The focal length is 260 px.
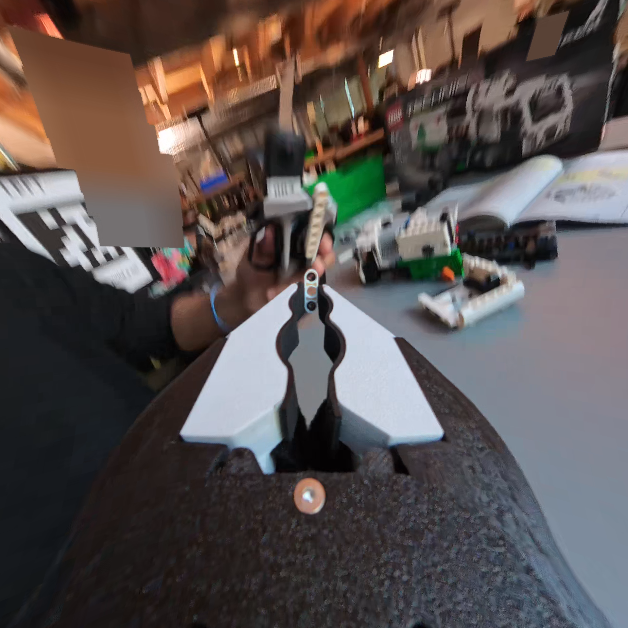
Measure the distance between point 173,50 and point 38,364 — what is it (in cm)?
448.4

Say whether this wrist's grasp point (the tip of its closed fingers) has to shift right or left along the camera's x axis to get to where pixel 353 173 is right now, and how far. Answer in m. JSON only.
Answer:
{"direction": "right", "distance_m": 0.098}

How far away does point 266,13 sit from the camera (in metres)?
3.370

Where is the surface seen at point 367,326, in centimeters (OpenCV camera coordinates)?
(2.0, 0.5, 10.1)

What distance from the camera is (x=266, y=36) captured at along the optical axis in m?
4.898

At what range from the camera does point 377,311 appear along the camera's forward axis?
316 mm

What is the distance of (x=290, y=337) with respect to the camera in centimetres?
10.4

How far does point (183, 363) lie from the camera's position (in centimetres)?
49.0

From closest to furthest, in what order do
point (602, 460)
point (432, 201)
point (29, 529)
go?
point (602, 460) → point (29, 529) → point (432, 201)

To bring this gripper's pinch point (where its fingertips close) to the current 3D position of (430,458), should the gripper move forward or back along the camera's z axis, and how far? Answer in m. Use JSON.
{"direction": "back", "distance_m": 0.093}

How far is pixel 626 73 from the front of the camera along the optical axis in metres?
0.955

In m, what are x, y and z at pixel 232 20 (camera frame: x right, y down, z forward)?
(-1.008, -3.621, 3.253)

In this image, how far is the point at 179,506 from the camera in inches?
1.90

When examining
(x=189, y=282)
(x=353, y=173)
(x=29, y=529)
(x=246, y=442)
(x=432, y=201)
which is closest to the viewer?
(x=246, y=442)

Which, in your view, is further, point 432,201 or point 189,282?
point 189,282

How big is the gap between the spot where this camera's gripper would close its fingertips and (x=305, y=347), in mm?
176

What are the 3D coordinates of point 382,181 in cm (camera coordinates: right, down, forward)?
(18.1, -34.8, 69.2)

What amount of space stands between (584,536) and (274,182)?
34.9 centimetres

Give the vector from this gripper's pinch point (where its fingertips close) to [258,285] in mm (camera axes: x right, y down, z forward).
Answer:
(-63, -18, 152)

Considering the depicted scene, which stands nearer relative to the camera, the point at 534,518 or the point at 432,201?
the point at 534,518

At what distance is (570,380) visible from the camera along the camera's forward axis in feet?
0.554

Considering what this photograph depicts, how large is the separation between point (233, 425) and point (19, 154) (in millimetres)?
5798

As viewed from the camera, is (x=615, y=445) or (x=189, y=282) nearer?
(x=615, y=445)

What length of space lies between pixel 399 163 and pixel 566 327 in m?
0.578

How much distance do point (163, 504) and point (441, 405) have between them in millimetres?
67

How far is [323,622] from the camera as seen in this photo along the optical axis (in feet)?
0.120
